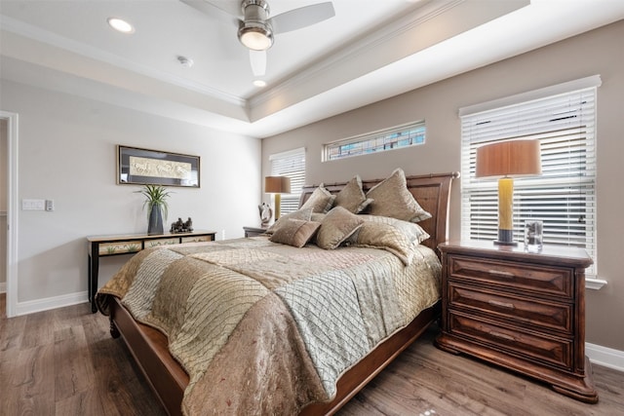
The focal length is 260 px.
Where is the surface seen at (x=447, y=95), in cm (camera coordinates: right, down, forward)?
(139, -116, 272)

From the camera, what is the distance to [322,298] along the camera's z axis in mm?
1265

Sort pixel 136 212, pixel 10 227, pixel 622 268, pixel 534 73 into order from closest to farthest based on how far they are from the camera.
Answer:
1. pixel 622 268
2. pixel 534 73
3. pixel 10 227
4. pixel 136 212

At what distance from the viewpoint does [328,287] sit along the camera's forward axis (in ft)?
4.34

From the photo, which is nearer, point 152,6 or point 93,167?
point 152,6

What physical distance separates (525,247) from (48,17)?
4.28 metres

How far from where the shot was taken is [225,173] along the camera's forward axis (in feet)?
14.9

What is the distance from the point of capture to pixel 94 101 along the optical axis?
329cm

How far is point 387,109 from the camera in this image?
322 centimetres

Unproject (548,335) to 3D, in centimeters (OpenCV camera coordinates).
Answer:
(151, 82, 168)

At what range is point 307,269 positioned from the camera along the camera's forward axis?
1.46 meters

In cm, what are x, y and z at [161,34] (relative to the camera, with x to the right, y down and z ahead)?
(-141, -162, 246)

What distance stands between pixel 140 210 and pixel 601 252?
15.9 feet

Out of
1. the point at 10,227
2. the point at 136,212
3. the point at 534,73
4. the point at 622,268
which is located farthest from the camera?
the point at 136,212

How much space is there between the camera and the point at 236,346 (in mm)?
982

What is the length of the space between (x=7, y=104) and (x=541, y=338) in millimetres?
5221

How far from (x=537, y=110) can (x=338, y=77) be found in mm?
1831

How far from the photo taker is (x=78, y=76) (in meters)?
2.67

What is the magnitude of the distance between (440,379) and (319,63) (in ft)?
10.2

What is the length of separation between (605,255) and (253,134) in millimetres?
4614

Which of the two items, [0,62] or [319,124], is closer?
[0,62]

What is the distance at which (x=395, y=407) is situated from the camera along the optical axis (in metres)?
1.50
